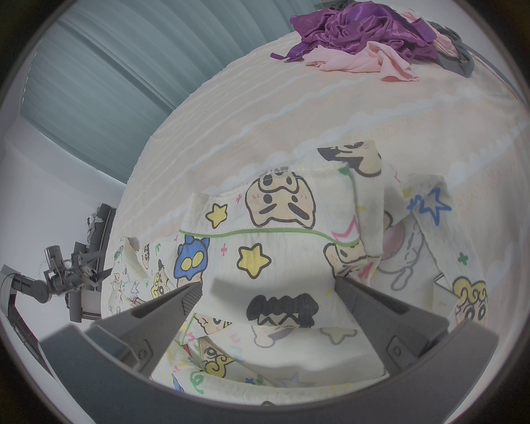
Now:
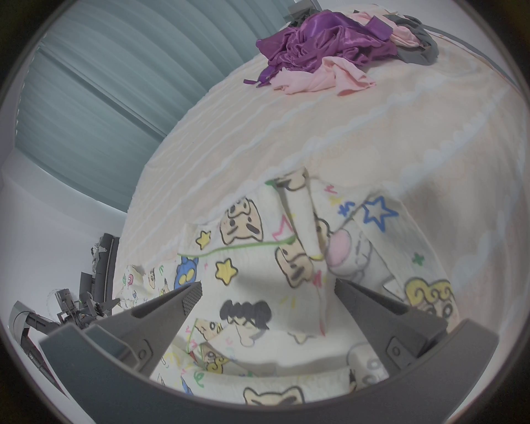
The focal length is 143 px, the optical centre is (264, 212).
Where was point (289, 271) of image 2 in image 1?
[339, 261]
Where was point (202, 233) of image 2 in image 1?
[215, 206]
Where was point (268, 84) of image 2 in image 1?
[300, 59]
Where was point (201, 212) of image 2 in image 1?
[213, 182]
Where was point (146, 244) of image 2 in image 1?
[143, 216]
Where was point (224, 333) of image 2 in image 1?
[231, 329]
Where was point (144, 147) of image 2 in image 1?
[152, 118]
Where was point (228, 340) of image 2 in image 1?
[234, 337]
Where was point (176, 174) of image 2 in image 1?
[184, 142]
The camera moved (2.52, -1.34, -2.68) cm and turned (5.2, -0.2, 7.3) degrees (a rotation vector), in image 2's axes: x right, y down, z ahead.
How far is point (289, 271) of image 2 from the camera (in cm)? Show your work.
In image 1: (339, 261)
Lens distortion: too large to triangulate
Depth ~ 9.1 cm
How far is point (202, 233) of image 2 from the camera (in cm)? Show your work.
In image 1: (215, 206)
Lens distortion: small
With the camera's turn undone = (215, 206) rotated by (-5.2, 0.2, -7.3) degrees = (216, 225)
Shift in x = 216 - 202 = 14 px
Pixels from centre = 216 - 264 = -48 px
Depth = (focal length * move right - pixels from centre * move ahead) / shift = (143 * 2.52 - (-48) * (-2.68)) / 14 = (360.36 - 128.64) / 14 = 231.72 / 14 = 16.6 cm
